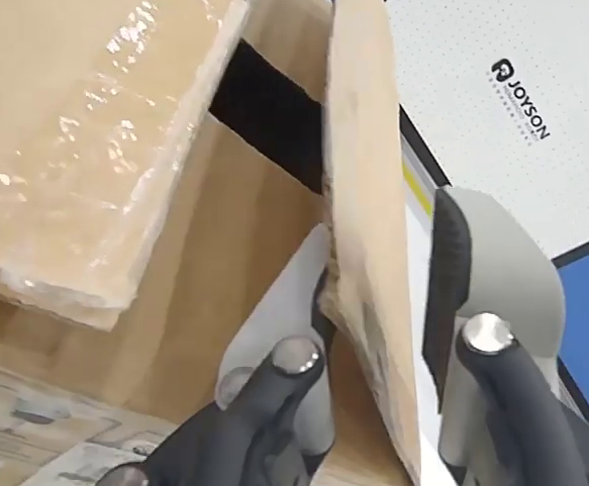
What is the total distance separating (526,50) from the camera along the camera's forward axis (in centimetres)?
193.0

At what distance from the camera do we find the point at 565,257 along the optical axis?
7.085 feet

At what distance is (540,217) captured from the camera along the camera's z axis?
215.8 cm

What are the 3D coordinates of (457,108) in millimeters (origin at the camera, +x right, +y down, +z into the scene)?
(727, -594, 2181)

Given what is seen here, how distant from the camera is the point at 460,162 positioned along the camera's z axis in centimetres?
226.1

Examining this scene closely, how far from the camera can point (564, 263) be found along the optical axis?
85.35 inches

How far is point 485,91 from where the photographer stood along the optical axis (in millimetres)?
2087

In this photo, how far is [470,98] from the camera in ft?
7.001

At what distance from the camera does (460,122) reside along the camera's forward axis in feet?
7.203

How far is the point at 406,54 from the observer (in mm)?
2216

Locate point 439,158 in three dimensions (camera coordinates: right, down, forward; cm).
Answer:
(67.7, -37.5, 230.8)
